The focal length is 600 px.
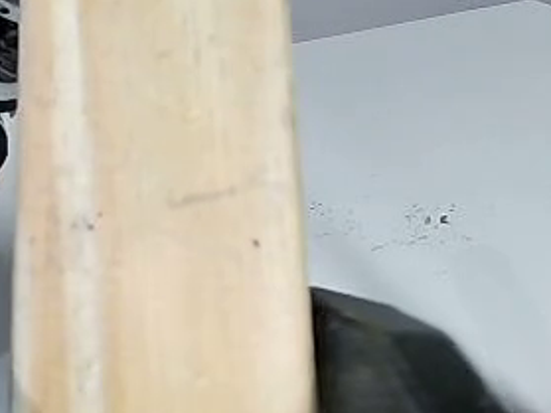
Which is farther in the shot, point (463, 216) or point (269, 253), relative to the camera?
point (463, 216)

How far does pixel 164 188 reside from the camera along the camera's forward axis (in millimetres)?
86

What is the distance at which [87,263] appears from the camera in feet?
0.264

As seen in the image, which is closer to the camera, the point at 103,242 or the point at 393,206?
the point at 103,242

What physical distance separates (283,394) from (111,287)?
2.7 centimetres

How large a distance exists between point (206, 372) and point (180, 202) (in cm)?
2.5

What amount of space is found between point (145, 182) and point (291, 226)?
22mm

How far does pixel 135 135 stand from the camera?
88mm

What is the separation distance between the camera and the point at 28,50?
0.091m

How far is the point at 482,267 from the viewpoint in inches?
17.97

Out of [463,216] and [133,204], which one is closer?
[133,204]

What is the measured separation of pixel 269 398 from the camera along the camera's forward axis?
0.079 m

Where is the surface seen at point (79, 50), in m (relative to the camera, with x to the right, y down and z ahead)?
(-0.030, -0.024, 0.090)

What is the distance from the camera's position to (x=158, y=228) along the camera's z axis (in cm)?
8.4

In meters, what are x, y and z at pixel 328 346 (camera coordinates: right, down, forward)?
(0.007, 0.020, 0.085)

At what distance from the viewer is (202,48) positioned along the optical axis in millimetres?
94

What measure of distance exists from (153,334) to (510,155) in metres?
0.557

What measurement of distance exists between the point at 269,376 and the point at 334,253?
0.400 m

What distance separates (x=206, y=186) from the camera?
0.088m

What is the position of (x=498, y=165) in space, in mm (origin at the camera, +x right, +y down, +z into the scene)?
(189, -33, 575)

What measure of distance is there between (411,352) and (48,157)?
2.21 inches
